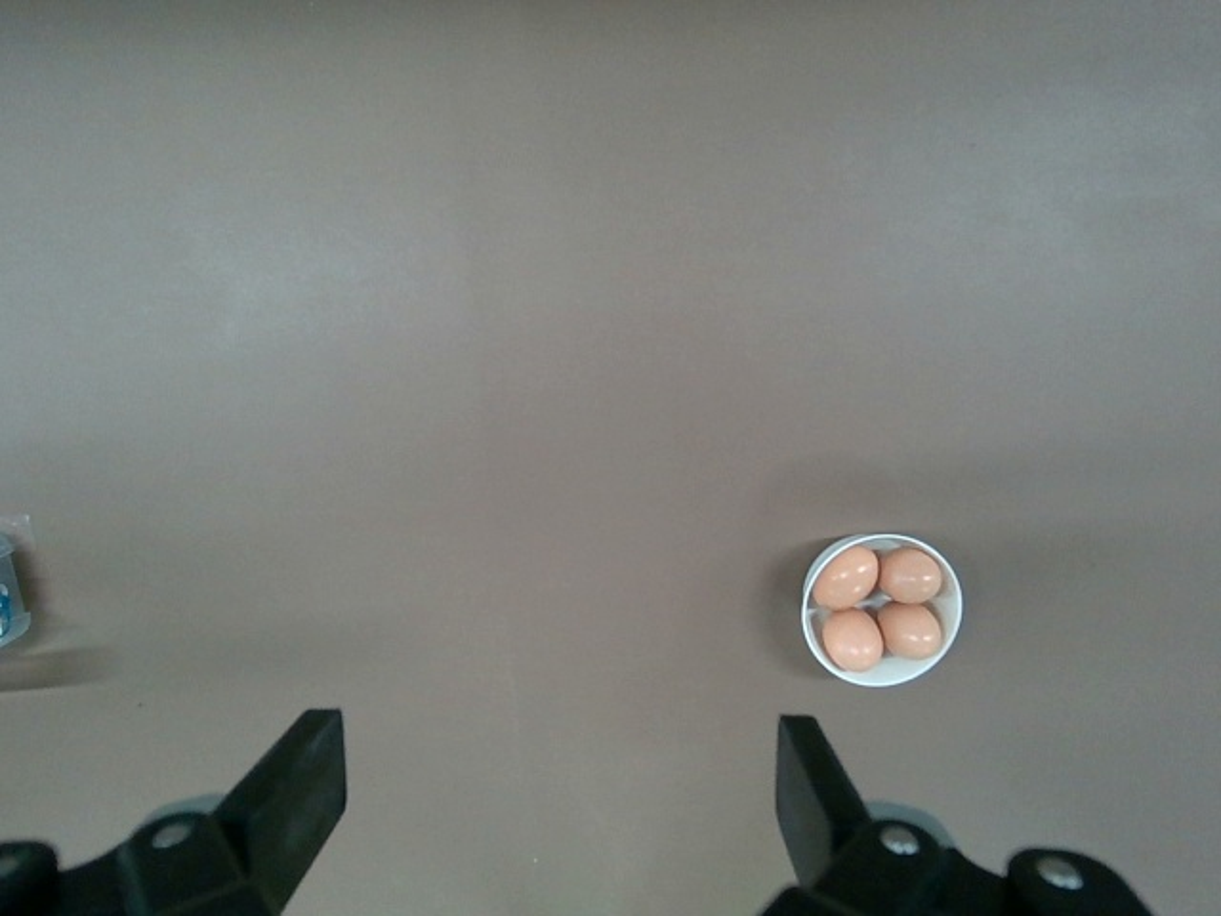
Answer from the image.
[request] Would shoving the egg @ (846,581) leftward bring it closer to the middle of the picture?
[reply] yes
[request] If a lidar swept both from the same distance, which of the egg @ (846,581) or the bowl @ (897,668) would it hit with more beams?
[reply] the bowl
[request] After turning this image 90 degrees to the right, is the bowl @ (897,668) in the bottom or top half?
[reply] bottom
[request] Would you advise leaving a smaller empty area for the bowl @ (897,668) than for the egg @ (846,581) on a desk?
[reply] no
